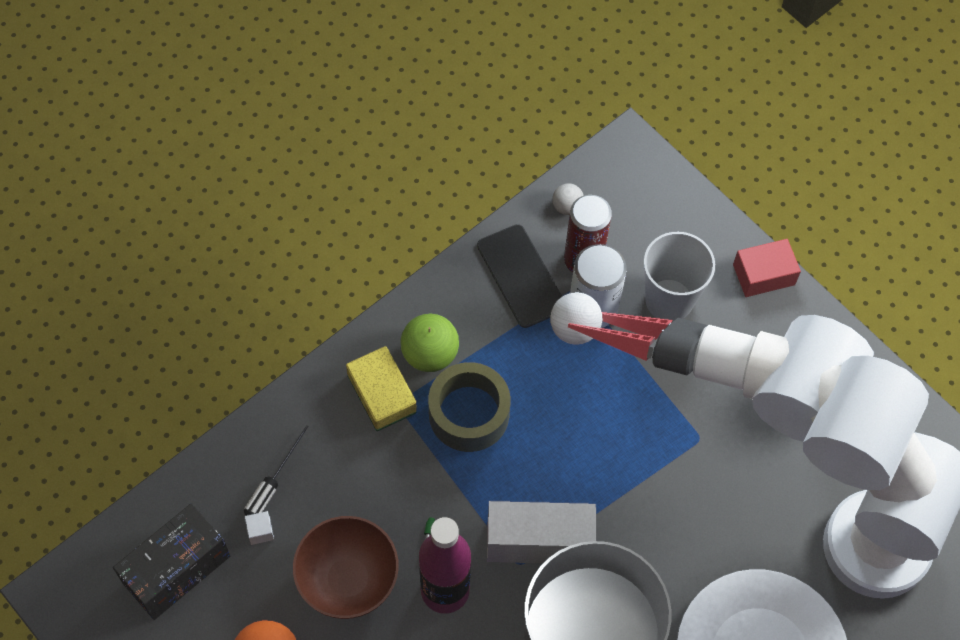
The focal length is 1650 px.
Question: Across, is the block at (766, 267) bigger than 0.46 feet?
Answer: No.

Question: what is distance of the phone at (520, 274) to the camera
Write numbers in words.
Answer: Seven feet.

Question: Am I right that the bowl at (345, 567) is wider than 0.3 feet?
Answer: Yes.

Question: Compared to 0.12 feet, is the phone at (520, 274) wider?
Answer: Yes.

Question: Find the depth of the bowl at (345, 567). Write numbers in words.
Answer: Seven feet.

